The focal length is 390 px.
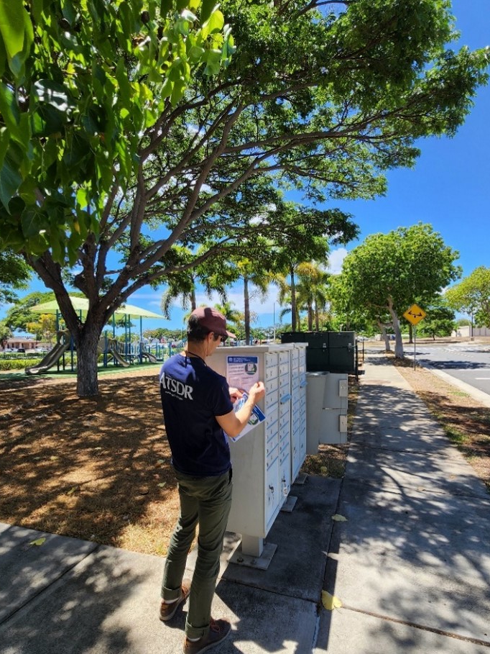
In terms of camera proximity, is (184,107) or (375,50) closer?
(375,50)

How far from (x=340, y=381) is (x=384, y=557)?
6.26 ft

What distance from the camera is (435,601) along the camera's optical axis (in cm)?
261

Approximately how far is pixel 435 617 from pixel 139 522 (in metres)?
2.52

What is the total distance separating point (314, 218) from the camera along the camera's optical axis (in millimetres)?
10719

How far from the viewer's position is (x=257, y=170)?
918cm

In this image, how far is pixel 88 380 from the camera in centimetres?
1027

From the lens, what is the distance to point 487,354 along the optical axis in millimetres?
34085

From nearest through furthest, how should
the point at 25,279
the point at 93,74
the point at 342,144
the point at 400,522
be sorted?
the point at 93,74 < the point at 400,522 < the point at 342,144 < the point at 25,279

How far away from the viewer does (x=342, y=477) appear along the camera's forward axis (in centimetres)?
487

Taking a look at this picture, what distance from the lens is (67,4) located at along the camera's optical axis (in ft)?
4.90

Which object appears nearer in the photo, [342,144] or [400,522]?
[400,522]

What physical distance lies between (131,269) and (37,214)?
28.1ft

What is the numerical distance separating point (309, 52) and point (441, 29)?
1731mm

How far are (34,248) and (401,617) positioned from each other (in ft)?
9.99

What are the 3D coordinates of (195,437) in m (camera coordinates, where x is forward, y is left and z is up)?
(2.17, 0.28, -0.63)

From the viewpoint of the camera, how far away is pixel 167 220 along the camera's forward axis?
1443 cm

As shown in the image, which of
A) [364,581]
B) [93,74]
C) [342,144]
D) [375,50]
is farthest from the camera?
[342,144]

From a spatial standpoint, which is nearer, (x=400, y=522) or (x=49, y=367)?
(x=400, y=522)

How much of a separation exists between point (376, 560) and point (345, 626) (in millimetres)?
832

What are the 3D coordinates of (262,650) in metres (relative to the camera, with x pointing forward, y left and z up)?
(2.17, -0.10, -1.88)

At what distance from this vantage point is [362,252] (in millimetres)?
26343

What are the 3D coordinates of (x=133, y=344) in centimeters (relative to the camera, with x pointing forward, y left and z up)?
(2808, 809, -131)
